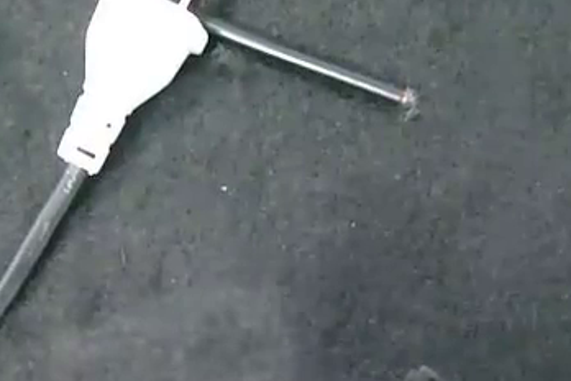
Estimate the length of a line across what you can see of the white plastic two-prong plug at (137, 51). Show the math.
Real size ≈ 2.1 cm
Edges: (85, 39), (184, 62)
Apparent size = √((184 - 85)² + (62 - 39)²) = 102 px
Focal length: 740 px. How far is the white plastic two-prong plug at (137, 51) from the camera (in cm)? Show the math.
Distance from the camera = focal length · real size / apparent size = 740 · 2.1 / 102 = 15.2 cm
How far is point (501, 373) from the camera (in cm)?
15.4
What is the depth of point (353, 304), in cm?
15.8
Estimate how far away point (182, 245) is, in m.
0.16
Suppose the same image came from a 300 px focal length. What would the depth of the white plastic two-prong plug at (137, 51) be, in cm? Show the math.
Distance from the camera = focal length · real size / apparent size = 300 · 2.1 / 102 = 6.2 cm
